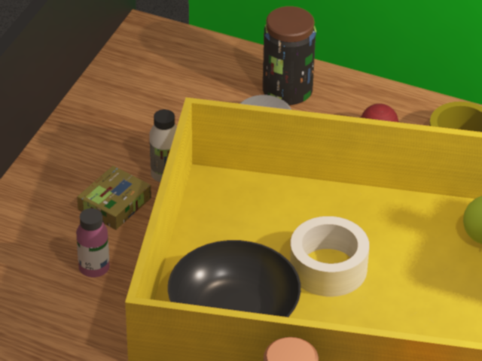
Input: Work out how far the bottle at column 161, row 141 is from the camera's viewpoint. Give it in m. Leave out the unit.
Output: 2.47
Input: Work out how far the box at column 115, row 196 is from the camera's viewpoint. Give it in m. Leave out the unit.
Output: 2.46
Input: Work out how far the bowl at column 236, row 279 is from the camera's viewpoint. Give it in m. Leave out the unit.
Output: 2.37
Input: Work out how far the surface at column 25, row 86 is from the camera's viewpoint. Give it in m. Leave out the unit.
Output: 2.51
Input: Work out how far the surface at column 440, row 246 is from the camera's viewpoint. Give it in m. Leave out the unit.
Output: 2.43
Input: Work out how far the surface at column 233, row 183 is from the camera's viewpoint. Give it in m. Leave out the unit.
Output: 2.52
